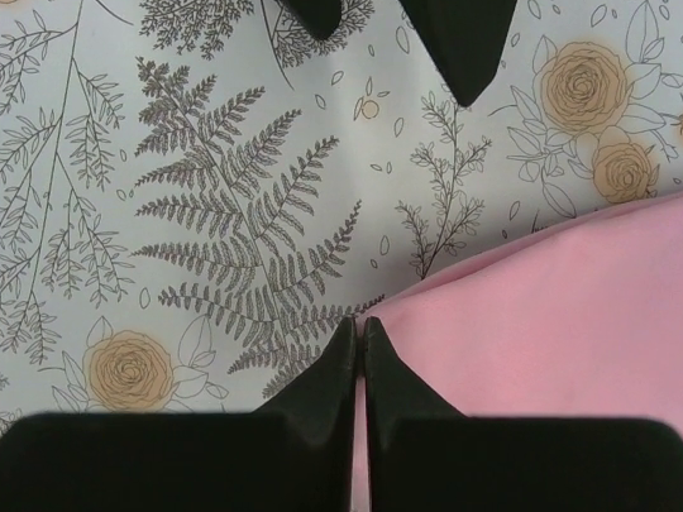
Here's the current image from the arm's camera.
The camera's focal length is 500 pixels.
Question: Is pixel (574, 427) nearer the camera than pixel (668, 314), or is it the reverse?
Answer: Pixel (574, 427)

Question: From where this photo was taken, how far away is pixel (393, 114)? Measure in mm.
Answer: 213mm

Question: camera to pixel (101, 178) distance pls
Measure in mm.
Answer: 219mm

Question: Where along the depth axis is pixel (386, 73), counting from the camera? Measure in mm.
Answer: 212mm

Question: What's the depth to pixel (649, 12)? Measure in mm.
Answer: 206mm

